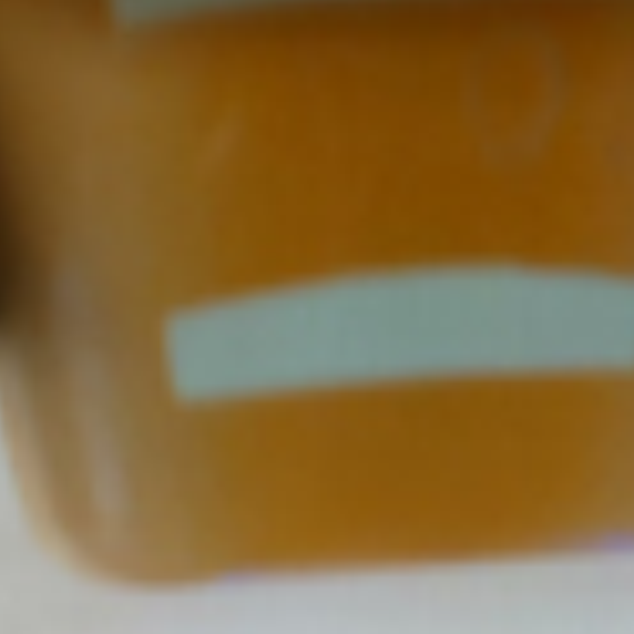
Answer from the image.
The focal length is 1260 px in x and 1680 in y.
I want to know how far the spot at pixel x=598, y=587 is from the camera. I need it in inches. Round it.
Around 10 inches.
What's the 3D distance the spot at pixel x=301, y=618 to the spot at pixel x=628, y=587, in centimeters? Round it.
It comes to 7 centimeters.
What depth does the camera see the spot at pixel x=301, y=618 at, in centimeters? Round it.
That's 26 centimeters.
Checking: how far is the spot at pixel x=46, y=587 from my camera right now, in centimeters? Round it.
Roughly 25 centimeters from the viewpoint.
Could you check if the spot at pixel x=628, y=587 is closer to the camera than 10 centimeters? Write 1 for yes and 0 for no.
0
